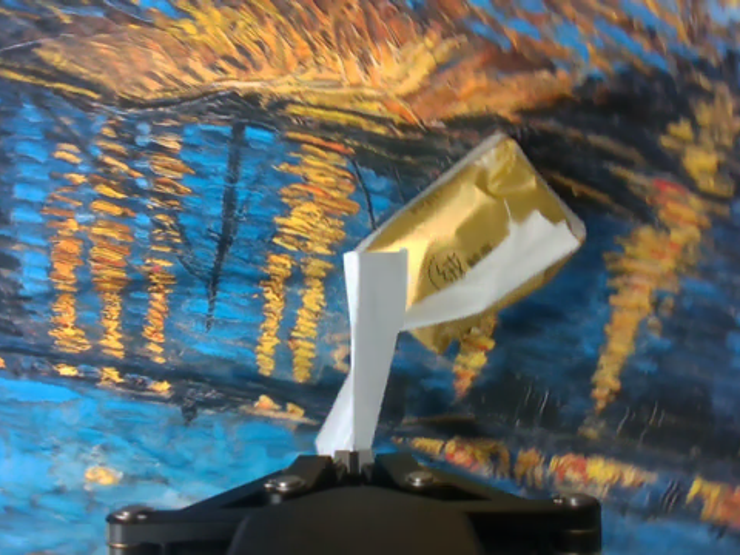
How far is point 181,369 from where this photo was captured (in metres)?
0.55

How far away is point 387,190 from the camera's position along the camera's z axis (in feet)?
1.62

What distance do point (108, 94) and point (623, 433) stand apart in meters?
0.47

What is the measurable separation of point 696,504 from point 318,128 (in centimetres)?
44.6

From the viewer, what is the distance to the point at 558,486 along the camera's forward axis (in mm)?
590

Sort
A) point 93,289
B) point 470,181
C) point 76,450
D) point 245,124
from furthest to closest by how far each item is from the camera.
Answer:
point 76,450
point 93,289
point 245,124
point 470,181

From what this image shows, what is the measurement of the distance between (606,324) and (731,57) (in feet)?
0.67

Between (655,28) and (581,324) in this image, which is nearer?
(655,28)

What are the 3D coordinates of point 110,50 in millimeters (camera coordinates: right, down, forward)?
(-172, -150, 460)

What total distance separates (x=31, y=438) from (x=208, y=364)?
164 mm

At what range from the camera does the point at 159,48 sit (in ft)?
1.51

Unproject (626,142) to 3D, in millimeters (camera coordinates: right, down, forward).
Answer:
(178, -94, 485)

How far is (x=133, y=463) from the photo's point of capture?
58.0cm

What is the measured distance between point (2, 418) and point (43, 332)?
0.293 feet

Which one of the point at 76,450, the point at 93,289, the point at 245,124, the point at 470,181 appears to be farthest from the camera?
the point at 76,450

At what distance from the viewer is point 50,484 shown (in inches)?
23.12

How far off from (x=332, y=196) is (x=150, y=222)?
0.13 m

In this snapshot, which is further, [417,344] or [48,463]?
[48,463]

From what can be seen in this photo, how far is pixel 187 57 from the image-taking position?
46.2 centimetres

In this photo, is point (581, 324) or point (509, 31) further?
point (581, 324)

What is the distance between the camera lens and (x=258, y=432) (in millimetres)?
570

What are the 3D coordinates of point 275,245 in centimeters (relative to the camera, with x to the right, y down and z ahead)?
(-7.0, -2.3, 51.0)

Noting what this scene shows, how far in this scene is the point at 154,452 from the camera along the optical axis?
0.58m
